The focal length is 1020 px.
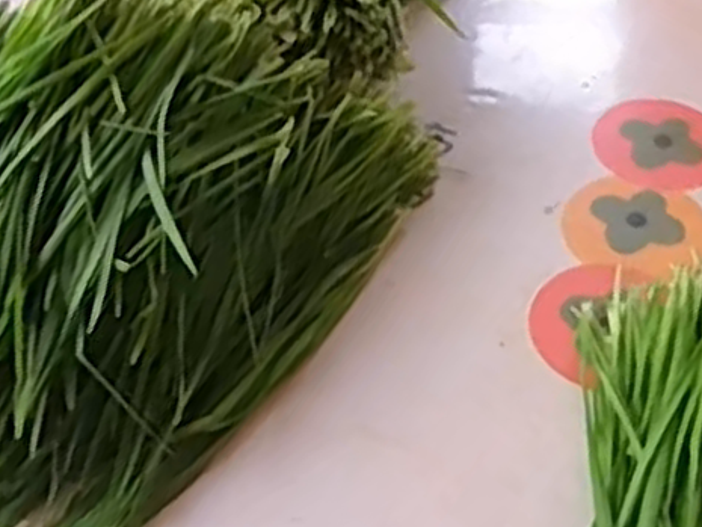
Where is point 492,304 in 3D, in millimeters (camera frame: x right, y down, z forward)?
(86, 25, 613)

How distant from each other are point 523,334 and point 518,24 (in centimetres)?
31.8

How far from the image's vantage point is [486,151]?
0.707 m

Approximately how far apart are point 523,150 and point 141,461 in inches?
13.65

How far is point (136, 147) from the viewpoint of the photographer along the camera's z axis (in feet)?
1.888

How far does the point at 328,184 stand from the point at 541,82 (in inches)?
8.89

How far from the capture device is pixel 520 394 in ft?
1.848

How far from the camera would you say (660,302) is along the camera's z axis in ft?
1.871

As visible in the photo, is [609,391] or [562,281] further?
[562,281]

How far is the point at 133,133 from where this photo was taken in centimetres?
58.0

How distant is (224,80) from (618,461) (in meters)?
0.312

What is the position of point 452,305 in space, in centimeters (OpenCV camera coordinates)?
(6.2, 2.6, 61.3)

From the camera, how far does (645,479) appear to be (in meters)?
0.492

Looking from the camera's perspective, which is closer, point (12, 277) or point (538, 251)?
point (12, 277)

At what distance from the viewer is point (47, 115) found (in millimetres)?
581

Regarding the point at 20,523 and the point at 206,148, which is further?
the point at 206,148

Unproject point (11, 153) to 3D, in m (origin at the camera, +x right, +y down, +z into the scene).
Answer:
(-0.188, -0.061, 0.572)

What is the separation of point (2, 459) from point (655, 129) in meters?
0.487

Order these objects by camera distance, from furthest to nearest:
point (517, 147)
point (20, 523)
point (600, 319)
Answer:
point (517, 147), point (600, 319), point (20, 523)

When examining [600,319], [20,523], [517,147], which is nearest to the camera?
[20,523]

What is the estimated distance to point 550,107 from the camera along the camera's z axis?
0.741 metres

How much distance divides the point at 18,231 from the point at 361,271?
20.0cm

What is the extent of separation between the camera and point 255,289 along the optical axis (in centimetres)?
57.7
